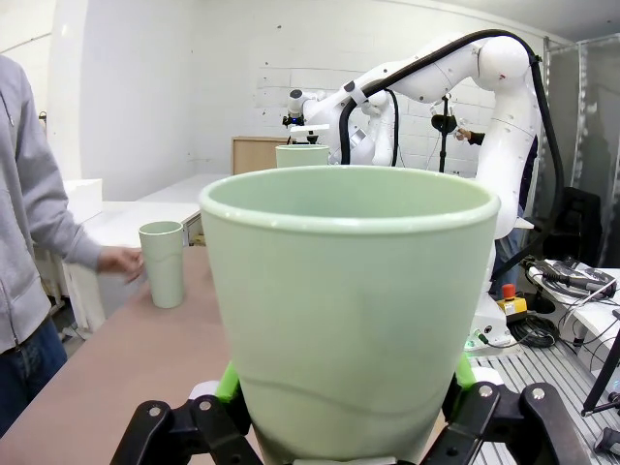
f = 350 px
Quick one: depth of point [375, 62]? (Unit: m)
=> Somewhere near 3.17 m.
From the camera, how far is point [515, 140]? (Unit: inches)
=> The camera is 25 in from point [515, 140].
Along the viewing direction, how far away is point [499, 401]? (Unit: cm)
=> About 9 cm from the camera.
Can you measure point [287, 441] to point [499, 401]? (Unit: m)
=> The distance is about 0.07 m.
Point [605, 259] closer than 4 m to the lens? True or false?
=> true
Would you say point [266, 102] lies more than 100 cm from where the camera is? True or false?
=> true
